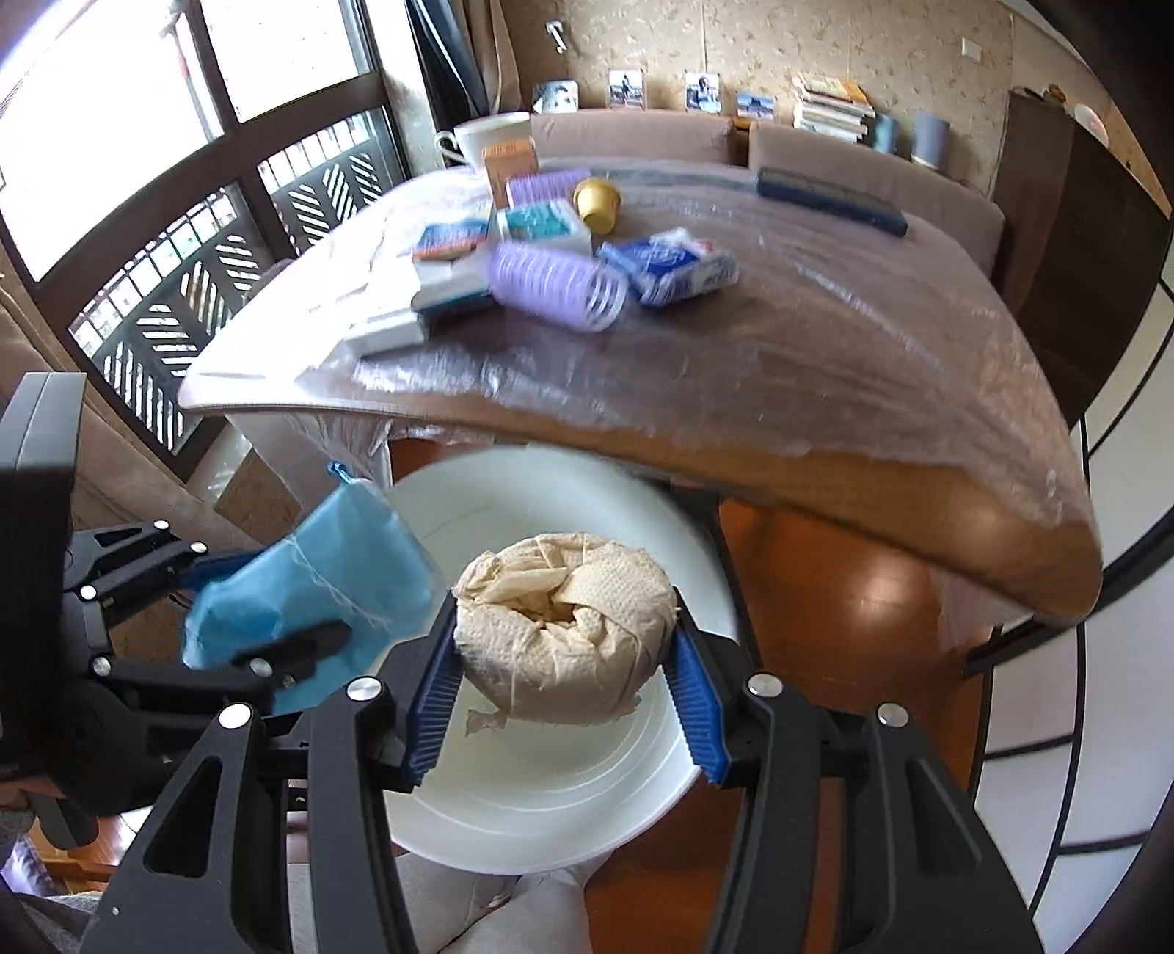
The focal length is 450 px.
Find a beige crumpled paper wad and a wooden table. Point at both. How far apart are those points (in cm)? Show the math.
Beige crumpled paper wad: pixel (565, 631), depth ≈ 8.9 cm
Wooden table: pixel (808, 352), depth ≈ 20.9 cm
Difference across the image ≈ 16.6 cm
Depth difference = 20.9 - 8.9 = 12.0 cm
Straight-line distance = √(difference across the image² + depth difference²) = √(16.6² + 12.0²) = 20.5 cm
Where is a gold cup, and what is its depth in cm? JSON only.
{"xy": [599, 202], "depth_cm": 28.9}
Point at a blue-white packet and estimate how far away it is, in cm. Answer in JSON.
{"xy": [668, 268], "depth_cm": 21.9}
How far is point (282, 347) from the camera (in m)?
0.280
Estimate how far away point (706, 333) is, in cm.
22.3
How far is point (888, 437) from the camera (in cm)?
17.3
